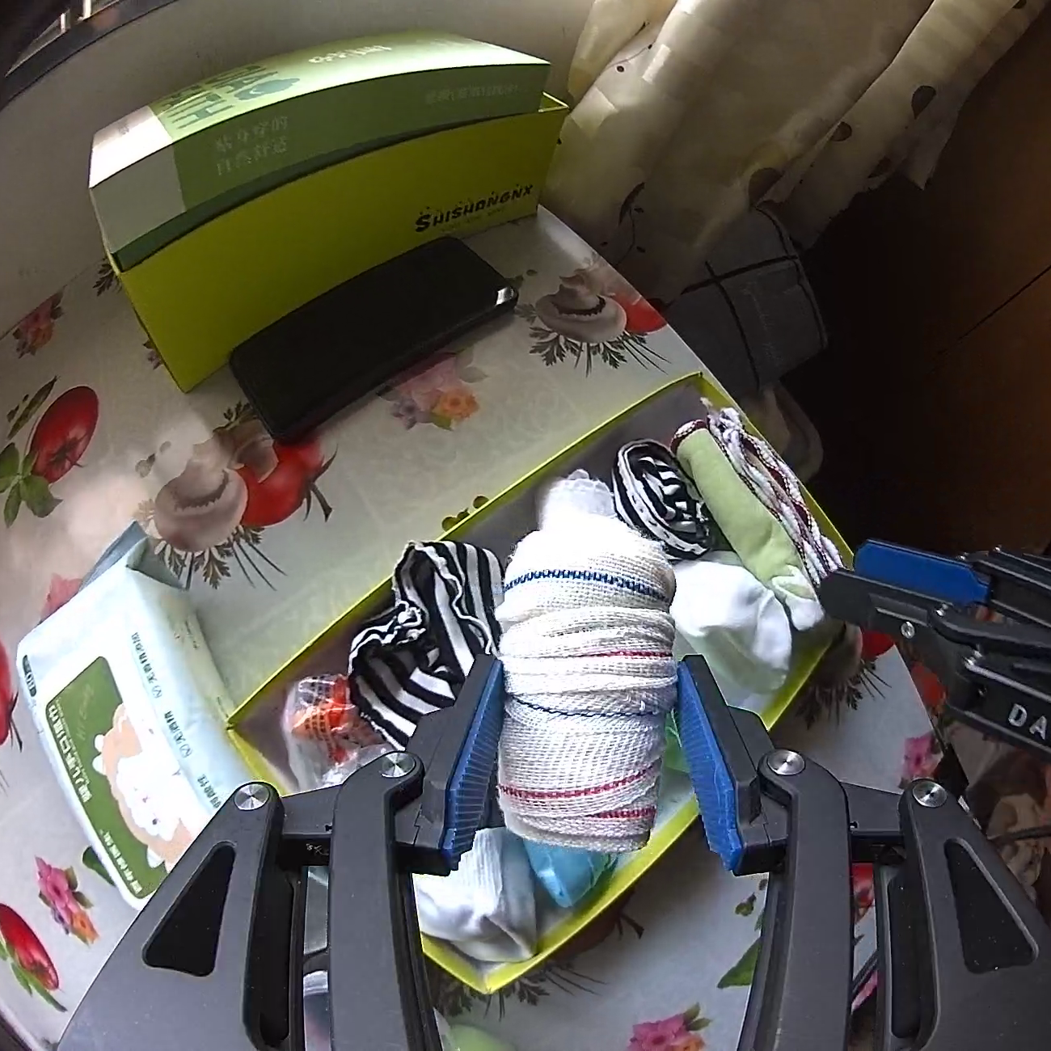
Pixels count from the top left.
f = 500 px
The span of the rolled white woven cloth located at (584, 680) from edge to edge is 41 millimetres.
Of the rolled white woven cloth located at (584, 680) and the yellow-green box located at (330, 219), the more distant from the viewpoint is the yellow-green box.
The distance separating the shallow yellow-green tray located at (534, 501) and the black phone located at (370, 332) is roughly 136 millimetres.
